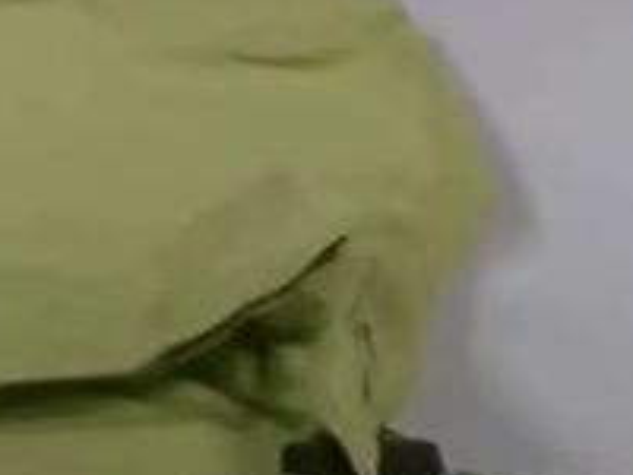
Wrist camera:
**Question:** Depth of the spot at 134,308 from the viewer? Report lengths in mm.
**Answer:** 292

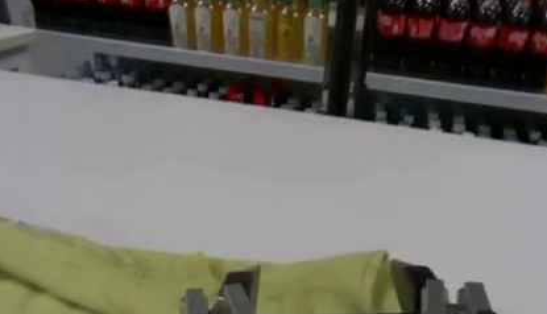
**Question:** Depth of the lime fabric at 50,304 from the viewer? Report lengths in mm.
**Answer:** 311

